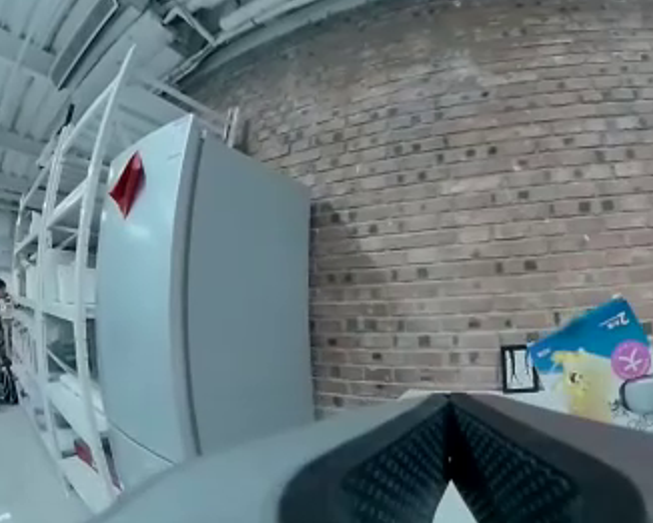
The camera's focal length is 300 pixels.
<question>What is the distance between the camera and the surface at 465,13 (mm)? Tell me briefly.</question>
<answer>Measured from the camera, the surface at 465,13 is 963 mm away.</answer>
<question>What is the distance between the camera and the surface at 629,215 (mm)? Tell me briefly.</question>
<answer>Measured from the camera, the surface at 629,215 is 595 mm away.</answer>
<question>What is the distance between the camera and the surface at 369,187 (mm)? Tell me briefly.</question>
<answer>Measured from the camera, the surface at 369,187 is 1125 mm away.</answer>
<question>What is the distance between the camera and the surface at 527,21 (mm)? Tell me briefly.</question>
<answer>Measured from the camera, the surface at 527,21 is 809 mm away.</answer>
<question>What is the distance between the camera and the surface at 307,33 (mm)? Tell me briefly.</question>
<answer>Measured from the camera, the surface at 307,33 is 1455 mm away.</answer>
